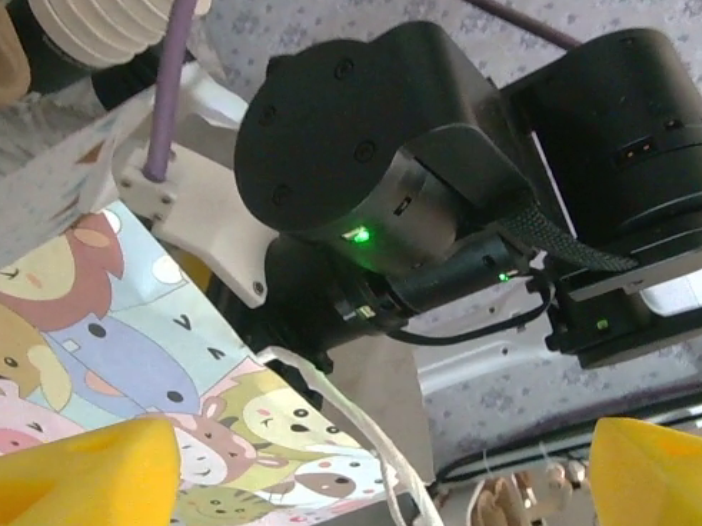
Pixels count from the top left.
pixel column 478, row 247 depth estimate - 20.1 centimeters
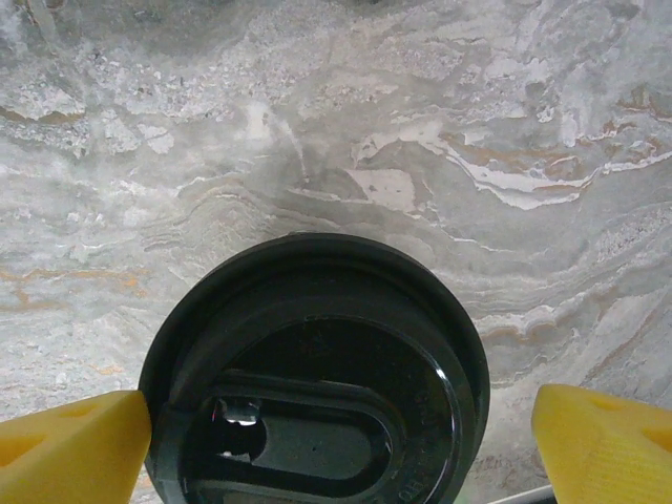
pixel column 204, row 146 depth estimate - 19.1 centimeters
